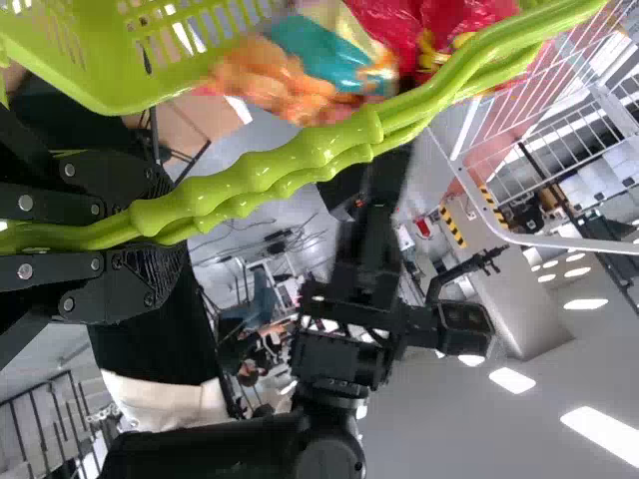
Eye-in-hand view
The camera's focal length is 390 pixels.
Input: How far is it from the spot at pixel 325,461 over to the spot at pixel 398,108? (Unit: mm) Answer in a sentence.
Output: My estimate is 285 mm.
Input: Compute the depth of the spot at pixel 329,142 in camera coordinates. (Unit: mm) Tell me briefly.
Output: About 125 mm.
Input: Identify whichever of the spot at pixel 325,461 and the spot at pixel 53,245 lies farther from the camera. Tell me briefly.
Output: Farther: the spot at pixel 325,461
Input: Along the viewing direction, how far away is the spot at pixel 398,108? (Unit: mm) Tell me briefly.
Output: 131 mm.
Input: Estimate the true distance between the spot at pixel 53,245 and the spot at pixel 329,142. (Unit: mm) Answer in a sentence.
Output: That's roughly 94 mm.
